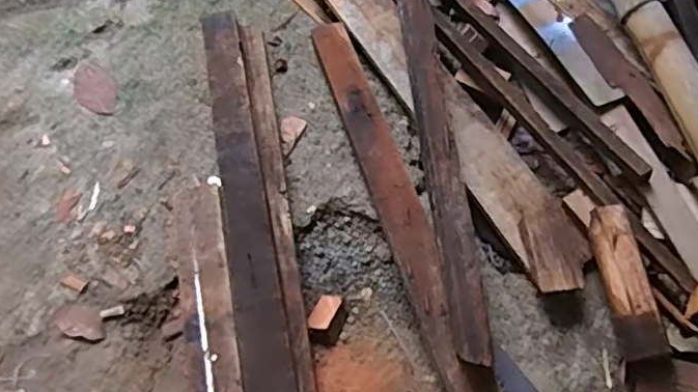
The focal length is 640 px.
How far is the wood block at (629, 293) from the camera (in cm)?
82.8
